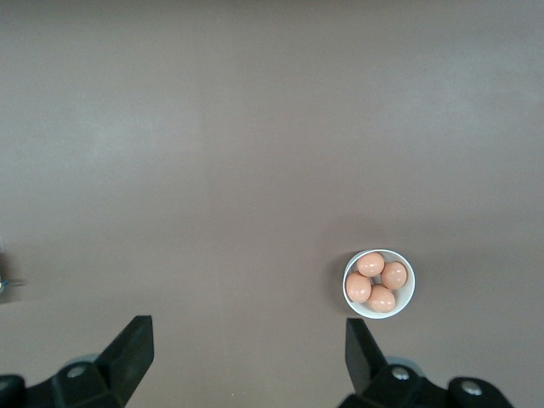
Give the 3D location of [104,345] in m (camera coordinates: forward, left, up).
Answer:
(0.603, 0.314, -0.259)

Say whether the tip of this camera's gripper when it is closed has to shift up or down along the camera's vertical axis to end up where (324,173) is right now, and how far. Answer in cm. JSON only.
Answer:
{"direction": "up", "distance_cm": 11.3}

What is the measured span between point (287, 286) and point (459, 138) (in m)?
0.388

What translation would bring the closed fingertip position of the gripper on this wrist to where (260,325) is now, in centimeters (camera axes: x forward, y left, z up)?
(43.3, 1.4, -16.0)

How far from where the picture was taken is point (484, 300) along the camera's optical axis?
1.929ft

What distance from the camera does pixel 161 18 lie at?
1.740 feet

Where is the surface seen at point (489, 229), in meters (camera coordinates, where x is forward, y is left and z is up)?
(0.571, -0.377, -0.042)

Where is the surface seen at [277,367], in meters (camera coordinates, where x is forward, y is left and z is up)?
(0.607, -0.006, -0.301)

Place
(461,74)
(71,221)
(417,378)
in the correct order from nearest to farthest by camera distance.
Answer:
(417,378), (461,74), (71,221)

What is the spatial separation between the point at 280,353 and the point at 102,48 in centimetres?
61.2

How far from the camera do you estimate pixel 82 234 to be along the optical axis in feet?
1.894

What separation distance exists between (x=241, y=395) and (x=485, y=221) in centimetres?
54.4

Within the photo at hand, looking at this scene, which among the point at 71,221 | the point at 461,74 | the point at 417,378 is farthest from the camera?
the point at 71,221

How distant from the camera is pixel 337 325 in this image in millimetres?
596

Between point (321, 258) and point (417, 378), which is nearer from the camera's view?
point (417, 378)

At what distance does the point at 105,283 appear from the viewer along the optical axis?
588 millimetres

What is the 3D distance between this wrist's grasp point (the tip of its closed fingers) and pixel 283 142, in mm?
425

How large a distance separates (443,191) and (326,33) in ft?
1.082

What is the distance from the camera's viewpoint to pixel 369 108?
0.546 m

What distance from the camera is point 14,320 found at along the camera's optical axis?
0.598 m

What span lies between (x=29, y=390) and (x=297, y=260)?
1.618 ft

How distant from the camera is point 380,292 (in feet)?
1.766

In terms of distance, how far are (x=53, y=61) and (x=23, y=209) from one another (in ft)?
0.851

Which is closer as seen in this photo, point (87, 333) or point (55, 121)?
point (55, 121)

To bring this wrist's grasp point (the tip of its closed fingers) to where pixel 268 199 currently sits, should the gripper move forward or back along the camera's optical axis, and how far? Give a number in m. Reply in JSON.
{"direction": "forward", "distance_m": 0.403}

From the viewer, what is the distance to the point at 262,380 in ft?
2.001
